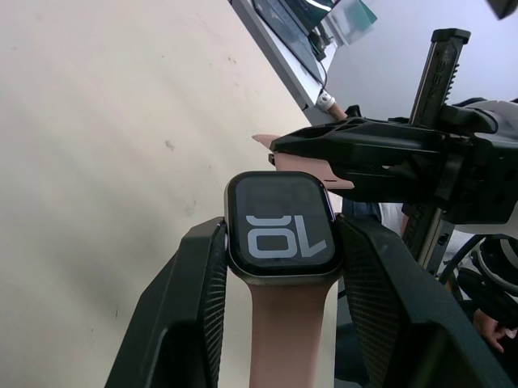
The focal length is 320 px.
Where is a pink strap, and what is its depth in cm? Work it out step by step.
Position in the image: (286, 311)
Opposite edges: (252, 335), (320, 335)
Apparent size = 320 − 252 = 68 px
Physical size ≈ 2.0 cm
Distance = focal length × physical size / apparent size = 320 × 2.0 / 68 = 9.4 cm
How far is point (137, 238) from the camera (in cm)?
17.3
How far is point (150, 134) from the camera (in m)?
0.220
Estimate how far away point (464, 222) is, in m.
0.137
